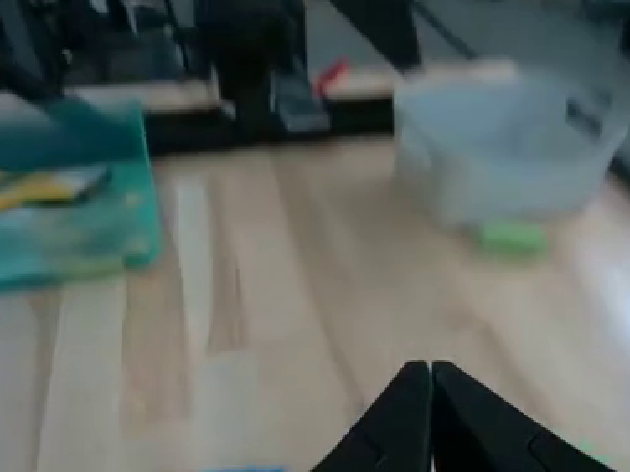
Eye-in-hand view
Input: the white bin, width
Output: approximately 0.216 m
